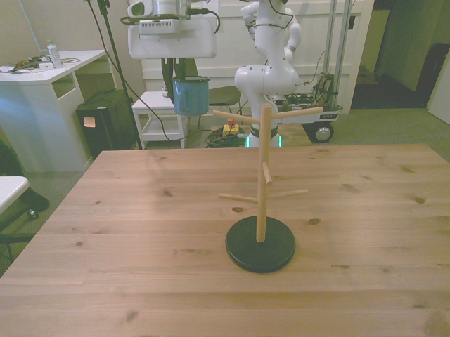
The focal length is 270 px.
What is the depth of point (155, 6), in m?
0.548
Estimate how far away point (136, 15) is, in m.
0.572
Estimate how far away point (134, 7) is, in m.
0.568
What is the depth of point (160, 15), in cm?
54.9
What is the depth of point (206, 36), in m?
0.565
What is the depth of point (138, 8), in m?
0.567
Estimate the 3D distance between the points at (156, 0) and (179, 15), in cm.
5.2
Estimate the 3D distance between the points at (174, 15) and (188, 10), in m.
0.037
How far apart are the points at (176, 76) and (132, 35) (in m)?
0.127
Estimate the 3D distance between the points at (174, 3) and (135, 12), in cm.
9.0
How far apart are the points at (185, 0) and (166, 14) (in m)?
0.051
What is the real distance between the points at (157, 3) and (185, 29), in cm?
7.0
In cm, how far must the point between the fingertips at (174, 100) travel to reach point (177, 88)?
3.1
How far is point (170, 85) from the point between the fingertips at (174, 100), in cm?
3.5
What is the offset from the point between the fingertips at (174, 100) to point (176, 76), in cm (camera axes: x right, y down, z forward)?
1.0, -4.6, -3.0
